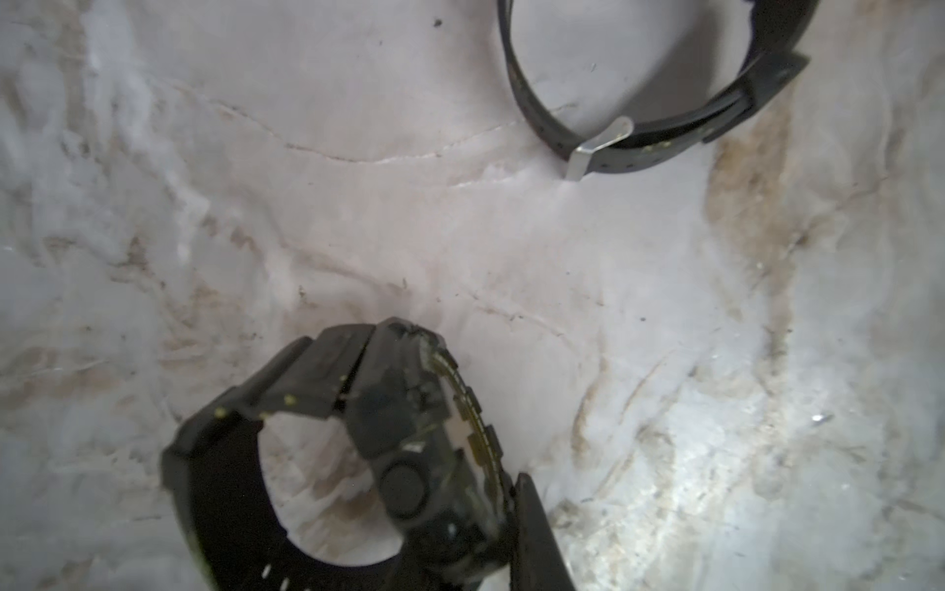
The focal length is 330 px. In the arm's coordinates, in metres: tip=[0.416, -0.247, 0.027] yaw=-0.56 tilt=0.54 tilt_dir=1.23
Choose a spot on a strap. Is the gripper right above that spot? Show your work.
Strap: pixel (628, 146)
Where the gripper would land: (472, 475)
Offset right in the picture ≈ 0.043 m
Offset up in the picture ≈ 0.087 m
Picture right, in the arm's axes = (cos(yaw), sin(yaw)) = (cos(-0.56), sin(-0.56)) = (0.847, -0.531)
Picture up, in the arm's axes = (-sin(yaw), cos(yaw)) = (0.531, 0.847)
Move = offset right × picture right + offset up × picture up = 0.043 × (0.847, -0.531) + 0.087 × (0.531, 0.847) = (0.083, 0.051) m
Goal = tip + move = (0.416, -0.247) + (0.083, 0.051) = (0.499, -0.196) m
Length of the move = √(0.083² + 0.051²) = 0.097 m
Lined up (within 0.02 m)? 0.097 ≥ 0.02, so no
